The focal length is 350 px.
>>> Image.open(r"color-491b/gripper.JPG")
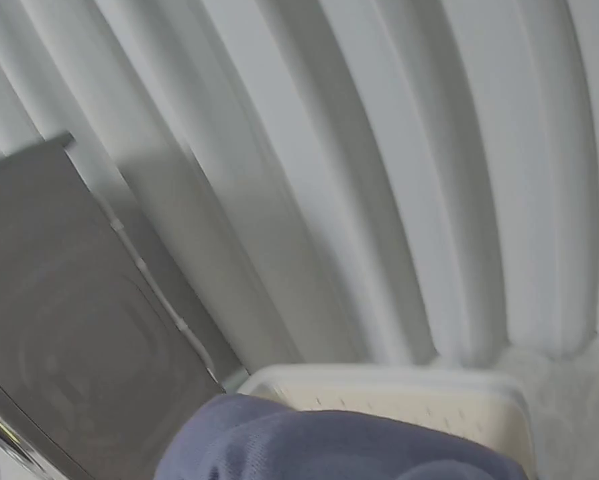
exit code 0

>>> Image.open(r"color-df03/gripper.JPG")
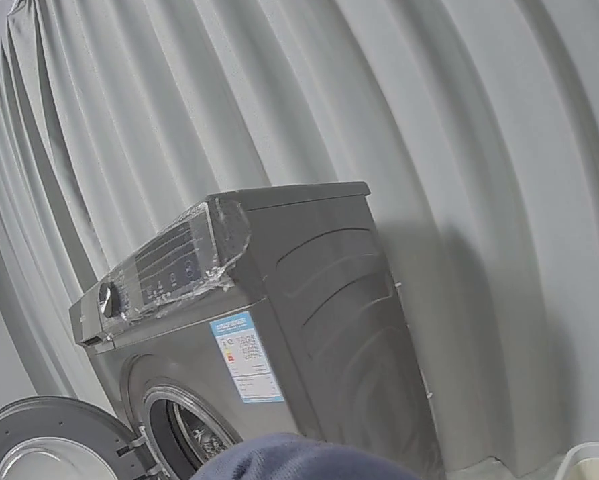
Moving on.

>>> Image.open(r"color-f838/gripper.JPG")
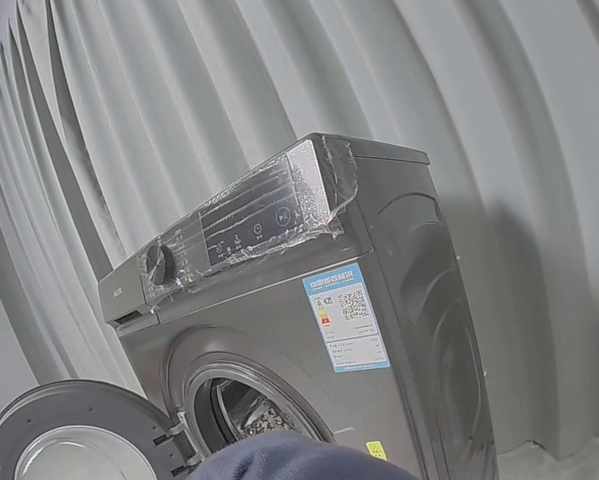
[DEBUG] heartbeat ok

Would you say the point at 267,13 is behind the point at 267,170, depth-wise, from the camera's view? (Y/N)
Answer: Y.
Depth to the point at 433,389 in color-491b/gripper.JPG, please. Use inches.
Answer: 14.0 inches.
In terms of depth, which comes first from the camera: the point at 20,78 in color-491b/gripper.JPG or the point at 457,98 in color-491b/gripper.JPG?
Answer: The point at 457,98 in color-491b/gripper.JPG.
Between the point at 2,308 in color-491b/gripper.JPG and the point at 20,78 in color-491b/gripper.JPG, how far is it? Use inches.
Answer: 27.1 inches.
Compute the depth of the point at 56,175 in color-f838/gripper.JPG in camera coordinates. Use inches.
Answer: 58.9 inches.
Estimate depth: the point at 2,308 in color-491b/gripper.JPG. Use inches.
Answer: 16.4 inches.
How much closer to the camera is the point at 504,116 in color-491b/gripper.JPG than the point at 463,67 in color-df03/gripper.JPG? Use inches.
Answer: 6.8 inches.
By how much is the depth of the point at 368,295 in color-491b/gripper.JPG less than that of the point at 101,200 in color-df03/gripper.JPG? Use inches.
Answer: 28.1 inches.
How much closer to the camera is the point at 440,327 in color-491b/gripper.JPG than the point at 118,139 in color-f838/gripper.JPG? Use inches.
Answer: 22.9 inches.
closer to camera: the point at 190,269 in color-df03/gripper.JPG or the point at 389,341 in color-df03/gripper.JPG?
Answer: The point at 190,269 in color-df03/gripper.JPG.
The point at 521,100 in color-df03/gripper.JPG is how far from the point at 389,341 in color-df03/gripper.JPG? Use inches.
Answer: 22.5 inches.
